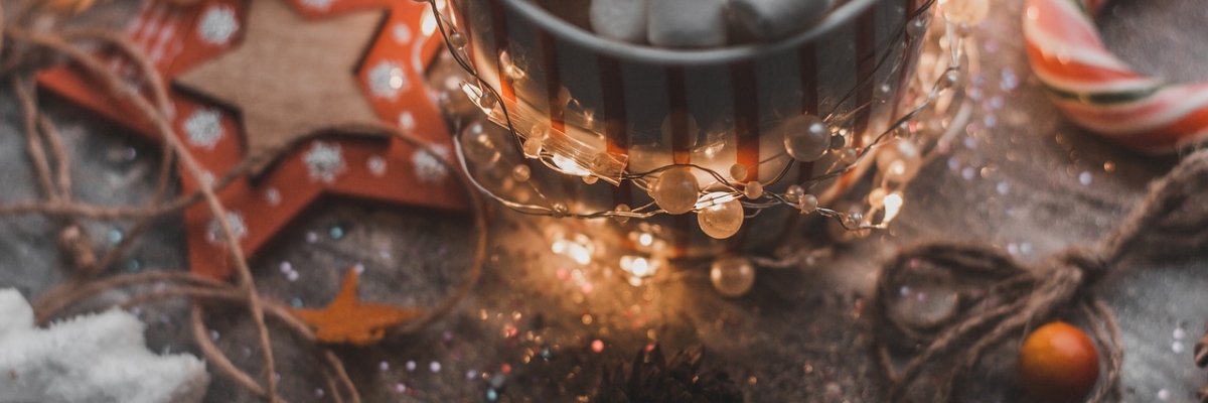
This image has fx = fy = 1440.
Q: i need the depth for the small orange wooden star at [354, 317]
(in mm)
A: 282 millimetres
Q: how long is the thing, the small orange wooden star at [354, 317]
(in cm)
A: 2.5 centimetres
